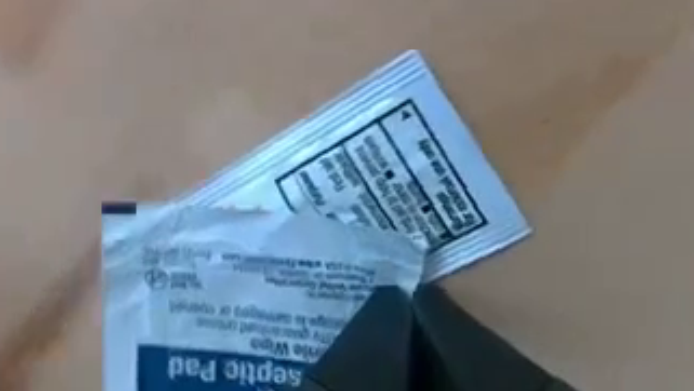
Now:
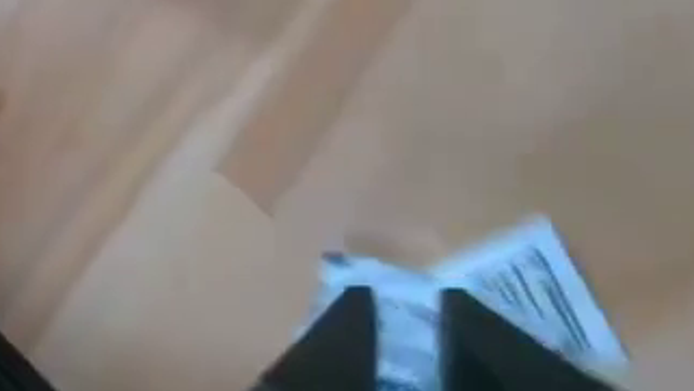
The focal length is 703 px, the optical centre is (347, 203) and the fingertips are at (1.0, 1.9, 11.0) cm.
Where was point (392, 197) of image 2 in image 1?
[182, 59]
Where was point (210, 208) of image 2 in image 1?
out of view
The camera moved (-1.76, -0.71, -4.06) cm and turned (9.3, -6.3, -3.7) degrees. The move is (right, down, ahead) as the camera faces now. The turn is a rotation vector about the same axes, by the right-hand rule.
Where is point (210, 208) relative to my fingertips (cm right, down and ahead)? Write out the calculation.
In image 1: out of view, so can't triangulate
Depth ≈ 15.9 cm
Right of the camera = (x - centre x) × depth / focal length = (210 - 347) × 15.9 / 703 = -3.1 cm
Down from the camera = (y - centre y) × depth / focal length = (208 - 203) × 15.9 / 703 = 0.1 cm
From the fingertips = (right, down, depth) - fingertips = (-3.1, 0.1, 15.9) - (1.0, 1.9, 11.0) = (-4.1, -1.8, 4.9) cm
Between the fingers? no
